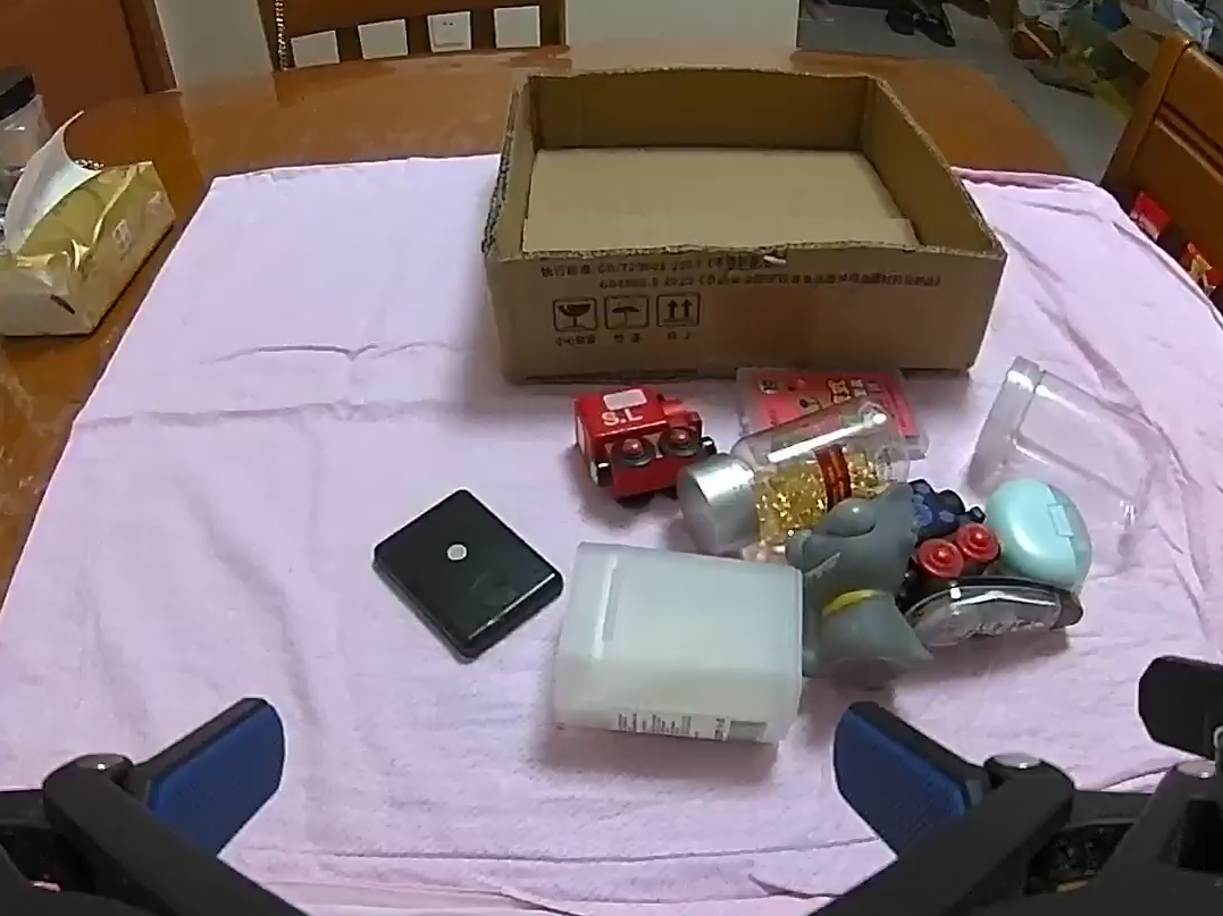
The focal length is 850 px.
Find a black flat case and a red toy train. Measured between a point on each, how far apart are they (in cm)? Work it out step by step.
Black flat case: at (463, 571), depth ≈ 34.0 cm
Red toy train: at (638, 438), depth ≈ 36.0 cm
Difference in the image plane ≈ 9.1 cm
Depth difference = 36.0 − 34.0 = 2.0 cm
Total distance = √(difference in the image plane² + depth difference²) = √(9.1² + 2.0²) = 9.3 cm
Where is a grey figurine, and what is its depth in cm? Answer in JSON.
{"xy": [861, 587], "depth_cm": 28.8}
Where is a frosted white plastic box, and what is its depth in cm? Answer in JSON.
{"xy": [676, 639], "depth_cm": 27.8}
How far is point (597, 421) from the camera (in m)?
0.362
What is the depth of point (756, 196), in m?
0.507
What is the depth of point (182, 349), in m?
0.455
